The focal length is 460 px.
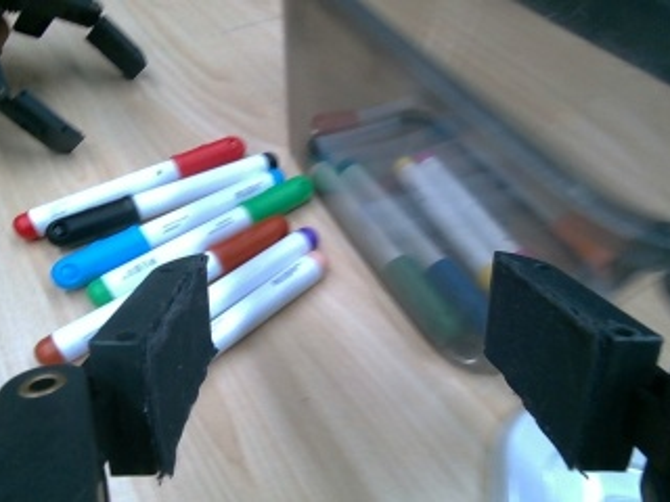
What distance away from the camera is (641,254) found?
11.5 centimetres

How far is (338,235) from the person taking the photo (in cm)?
26.7

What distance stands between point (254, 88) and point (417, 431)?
266mm

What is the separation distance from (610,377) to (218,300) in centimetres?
17.5

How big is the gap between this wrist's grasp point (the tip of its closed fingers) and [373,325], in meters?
0.126

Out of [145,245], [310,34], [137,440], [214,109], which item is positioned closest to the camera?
[137,440]

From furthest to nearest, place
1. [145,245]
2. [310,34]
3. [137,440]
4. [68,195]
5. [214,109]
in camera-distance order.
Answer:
[214,109], [68,195], [145,245], [310,34], [137,440]

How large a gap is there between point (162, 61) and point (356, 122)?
0.735 feet

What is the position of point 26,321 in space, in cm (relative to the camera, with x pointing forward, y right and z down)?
(20.7, -14.7, 3.3)

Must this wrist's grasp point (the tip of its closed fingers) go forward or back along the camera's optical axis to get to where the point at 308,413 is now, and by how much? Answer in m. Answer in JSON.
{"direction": "forward", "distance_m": 0.089}

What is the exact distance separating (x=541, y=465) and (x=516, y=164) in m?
0.134

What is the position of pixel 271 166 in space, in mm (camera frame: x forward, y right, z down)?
(277, -39, -52)

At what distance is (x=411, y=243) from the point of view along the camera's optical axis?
225mm

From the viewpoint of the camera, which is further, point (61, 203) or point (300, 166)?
point (300, 166)

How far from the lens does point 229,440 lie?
7.46 inches

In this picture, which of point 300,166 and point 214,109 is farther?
point 214,109

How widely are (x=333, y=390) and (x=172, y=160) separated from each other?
16.0cm

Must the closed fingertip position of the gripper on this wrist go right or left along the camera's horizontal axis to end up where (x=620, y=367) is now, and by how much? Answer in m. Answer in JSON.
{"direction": "right", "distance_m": 0.039}

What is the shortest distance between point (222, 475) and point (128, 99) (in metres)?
0.262

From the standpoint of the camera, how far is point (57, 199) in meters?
0.253

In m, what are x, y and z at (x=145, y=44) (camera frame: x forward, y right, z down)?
(0.362, -0.155, -0.169)

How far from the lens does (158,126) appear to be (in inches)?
11.93

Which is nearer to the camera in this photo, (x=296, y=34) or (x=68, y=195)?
(x=296, y=34)

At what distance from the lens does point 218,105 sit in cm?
32.5

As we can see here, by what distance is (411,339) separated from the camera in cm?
23.1

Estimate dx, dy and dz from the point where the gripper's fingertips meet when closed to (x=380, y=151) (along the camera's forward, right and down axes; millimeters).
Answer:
(90, 17, -51)

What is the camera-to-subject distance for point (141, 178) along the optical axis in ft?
0.826
